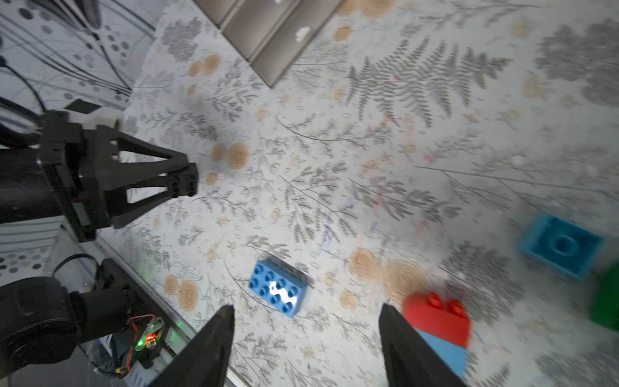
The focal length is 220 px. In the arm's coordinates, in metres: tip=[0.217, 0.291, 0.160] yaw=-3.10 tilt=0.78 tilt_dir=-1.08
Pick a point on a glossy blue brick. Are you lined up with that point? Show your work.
Glossy blue brick: pixel (557, 243)
Where the gripper would land if lowered straight down: (363, 276)
Gap right in the image ≈ 0.145 m
Gap up in the image ≈ 0.032 m
Image right, in the arm's axes = (cos(yaw), sin(yaw)) = (cos(-3.10), sin(-3.10)) = (-0.999, -0.042)
Image up, in the arm's axes = (-sin(yaw), cos(yaw)) = (0.042, -0.999)
Move = gap right × image right + gap up × image up = 0.145 × (-0.999, -0.042) + 0.032 × (0.042, -0.999) = (-0.144, -0.038) m
Target = tip + move = (0.217, 0.291) + (-0.144, -0.038) = (0.073, 0.253) m
Distance to move = √((-0.144)² + (-0.038)²) = 0.149 m
Lined up (within 0.02 m)? 0.149 ≥ 0.02, so no
